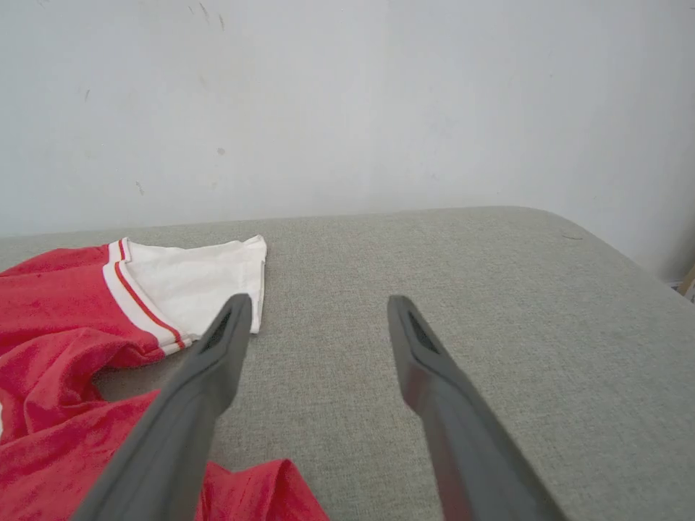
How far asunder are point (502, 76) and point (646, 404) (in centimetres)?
43.5

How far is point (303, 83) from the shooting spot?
1.489 ft

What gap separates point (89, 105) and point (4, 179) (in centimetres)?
17.5

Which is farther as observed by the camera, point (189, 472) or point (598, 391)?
point (598, 391)

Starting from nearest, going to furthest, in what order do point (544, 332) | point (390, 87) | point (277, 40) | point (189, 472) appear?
point (189, 472), point (544, 332), point (277, 40), point (390, 87)

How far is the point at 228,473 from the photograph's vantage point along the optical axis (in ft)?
0.504

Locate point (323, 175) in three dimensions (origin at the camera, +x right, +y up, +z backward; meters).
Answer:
(-0.037, 0.127, -0.532)

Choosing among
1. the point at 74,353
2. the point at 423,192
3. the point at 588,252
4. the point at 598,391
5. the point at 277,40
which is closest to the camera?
the point at 74,353

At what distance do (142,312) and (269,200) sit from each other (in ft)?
1.086

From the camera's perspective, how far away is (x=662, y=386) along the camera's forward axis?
0.752ft

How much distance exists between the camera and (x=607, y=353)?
0.251 meters

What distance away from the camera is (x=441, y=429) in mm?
72

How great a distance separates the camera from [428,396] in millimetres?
80

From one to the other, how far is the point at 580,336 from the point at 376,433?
0.171m

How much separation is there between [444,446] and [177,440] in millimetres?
51

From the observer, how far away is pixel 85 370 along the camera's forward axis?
168mm

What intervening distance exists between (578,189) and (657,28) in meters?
0.239

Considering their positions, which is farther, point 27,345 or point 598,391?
point 598,391

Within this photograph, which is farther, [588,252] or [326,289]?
[588,252]

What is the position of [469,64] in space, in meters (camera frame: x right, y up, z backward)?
(0.159, 0.258, -0.477)

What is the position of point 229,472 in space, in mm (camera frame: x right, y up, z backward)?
(-53, -95, -156)

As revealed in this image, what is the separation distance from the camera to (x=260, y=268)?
29.4 centimetres

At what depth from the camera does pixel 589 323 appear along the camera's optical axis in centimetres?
27.5
